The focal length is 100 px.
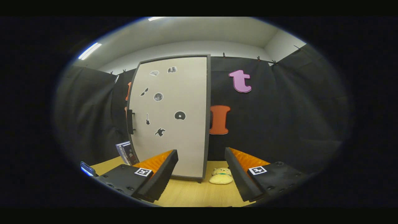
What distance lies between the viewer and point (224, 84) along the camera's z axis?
2.599 ft

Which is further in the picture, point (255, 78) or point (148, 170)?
point (255, 78)

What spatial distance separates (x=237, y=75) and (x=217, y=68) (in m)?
0.184

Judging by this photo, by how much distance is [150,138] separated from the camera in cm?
38.0

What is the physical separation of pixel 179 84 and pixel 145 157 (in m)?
0.410

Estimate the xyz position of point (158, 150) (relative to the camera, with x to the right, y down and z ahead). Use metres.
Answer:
(-0.179, 0.164, 0.381)

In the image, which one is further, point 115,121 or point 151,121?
point 115,121

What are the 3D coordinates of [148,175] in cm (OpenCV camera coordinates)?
(-4.7, 5.9, 6.5)

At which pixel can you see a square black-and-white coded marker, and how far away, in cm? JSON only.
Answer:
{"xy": [143, 171], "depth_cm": 6.8}

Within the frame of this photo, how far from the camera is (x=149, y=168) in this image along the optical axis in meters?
0.083

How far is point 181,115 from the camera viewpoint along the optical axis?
35.8cm

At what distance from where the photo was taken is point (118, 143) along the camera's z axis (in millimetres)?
822

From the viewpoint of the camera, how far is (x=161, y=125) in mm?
370

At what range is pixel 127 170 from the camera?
2.50 inches

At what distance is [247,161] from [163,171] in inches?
3.66

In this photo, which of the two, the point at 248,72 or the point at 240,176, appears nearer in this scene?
the point at 240,176

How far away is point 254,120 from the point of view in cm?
76.3

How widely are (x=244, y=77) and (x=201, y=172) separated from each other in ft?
2.806
